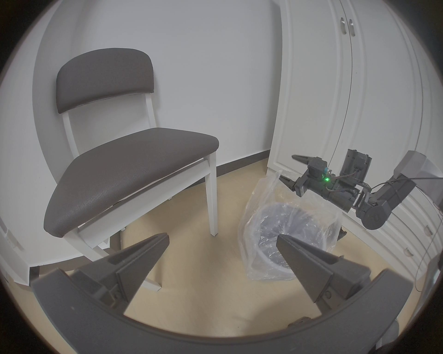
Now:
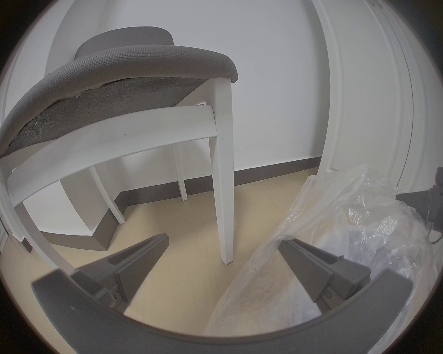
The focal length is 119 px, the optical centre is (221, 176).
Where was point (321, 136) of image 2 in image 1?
[271, 133]
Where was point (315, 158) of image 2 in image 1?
[267, 151]
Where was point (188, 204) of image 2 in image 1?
[175, 202]
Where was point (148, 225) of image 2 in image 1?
[148, 225]
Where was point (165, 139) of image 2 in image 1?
[192, 181]
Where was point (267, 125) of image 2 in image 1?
[227, 132]
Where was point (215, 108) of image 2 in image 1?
[209, 162]
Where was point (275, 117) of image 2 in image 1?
[233, 125]
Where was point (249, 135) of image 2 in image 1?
hidden
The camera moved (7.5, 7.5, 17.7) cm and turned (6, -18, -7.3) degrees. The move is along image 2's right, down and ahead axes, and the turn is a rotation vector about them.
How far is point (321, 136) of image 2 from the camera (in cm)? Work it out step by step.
Match in image 1: (271, 133)
Lens distortion: too large to triangulate
Estimated depth ≈ 73.2 cm
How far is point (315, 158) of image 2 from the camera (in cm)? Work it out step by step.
Match in image 1: (267, 151)
Lens distortion: too large to triangulate
Estimated depth ≈ 80.7 cm
